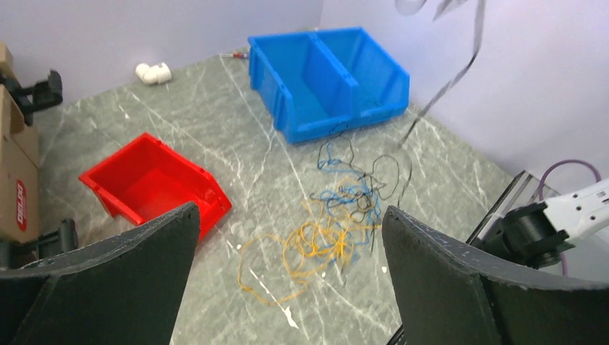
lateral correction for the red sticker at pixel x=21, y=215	Left.
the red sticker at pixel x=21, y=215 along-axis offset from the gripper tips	0.126 meters.
